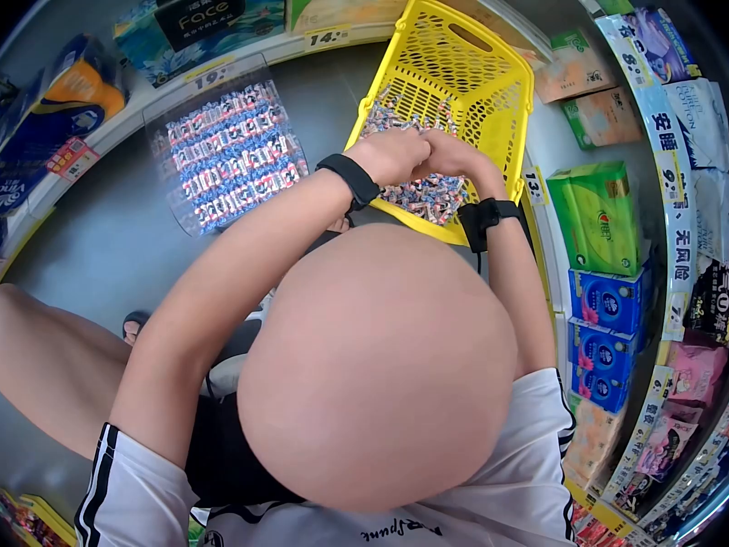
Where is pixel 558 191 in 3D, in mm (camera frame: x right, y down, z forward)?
(479, -206, 551)

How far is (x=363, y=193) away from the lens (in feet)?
0.804

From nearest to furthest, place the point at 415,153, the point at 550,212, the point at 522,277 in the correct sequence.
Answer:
1. the point at 522,277
2. the point at 415,153
3. the point at 550,212

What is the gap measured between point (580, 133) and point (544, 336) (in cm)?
73.5

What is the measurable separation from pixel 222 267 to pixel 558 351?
92.9cm

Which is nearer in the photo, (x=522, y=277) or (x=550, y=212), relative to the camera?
(x=522, y=277)

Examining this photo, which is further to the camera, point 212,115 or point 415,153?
point 212,115

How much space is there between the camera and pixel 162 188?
0.446 meters

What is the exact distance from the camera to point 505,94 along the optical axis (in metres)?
0.482

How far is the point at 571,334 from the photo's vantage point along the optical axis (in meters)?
0.665

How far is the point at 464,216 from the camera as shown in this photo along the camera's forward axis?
374 millimetres

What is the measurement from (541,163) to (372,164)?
57.2 centimetres

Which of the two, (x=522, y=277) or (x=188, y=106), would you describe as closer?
(x=522, y=277)

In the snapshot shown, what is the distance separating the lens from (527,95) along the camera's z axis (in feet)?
1.356

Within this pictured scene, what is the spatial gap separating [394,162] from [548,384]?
289 mm

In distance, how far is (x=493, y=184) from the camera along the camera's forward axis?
0.314 m

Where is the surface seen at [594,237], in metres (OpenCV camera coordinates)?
(0.566, -0.094, 0.511)

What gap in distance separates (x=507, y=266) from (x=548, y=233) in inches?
18.18

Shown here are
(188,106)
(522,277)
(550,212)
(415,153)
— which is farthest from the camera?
(550,212)

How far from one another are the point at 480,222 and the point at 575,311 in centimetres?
62.3

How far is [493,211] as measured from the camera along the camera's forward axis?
30.6 cm

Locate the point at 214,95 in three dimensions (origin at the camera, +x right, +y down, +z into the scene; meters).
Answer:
(-0.310, -0.378, 0.438)

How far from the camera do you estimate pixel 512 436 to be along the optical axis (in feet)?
0.694
